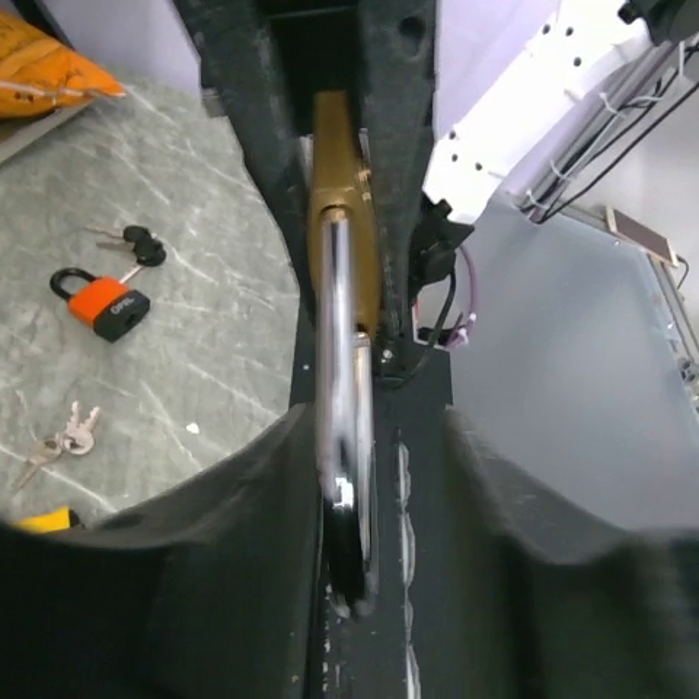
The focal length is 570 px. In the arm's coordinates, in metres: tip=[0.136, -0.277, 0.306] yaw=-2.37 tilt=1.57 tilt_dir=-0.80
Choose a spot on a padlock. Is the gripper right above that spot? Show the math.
Padlock: pixel (108, 306)
Going straight down, the gripper lands at: (204, 649)
Error right in the image ≈ -0.129 m
Error up in the image ≈ 0.220 m
Image right, in the arm's axes = (cos(yaw), sin(yaw)) = (cos(-2.37), sin(-2.37)) = (-0.717, -0.697)
Image up, in the arm's axes = (-sin(yaw), cos(yaw)) = (0.697, -0.717)
Move = error right · image right + error up · image up = -0.129 · (-0.717, -0.697) + 0.220 · (0.697, -0.717) = (0.246, -0.068) m
Target = tip + move = (0.136, -0.277) + (0.246, -0.068) = (0.382, -0.345) m
Distance to move = √(0.246² + (-0.068)²) = 0.255 m
Lined up (within 0.02 m)? 0.255 ≥ 0.02, so no
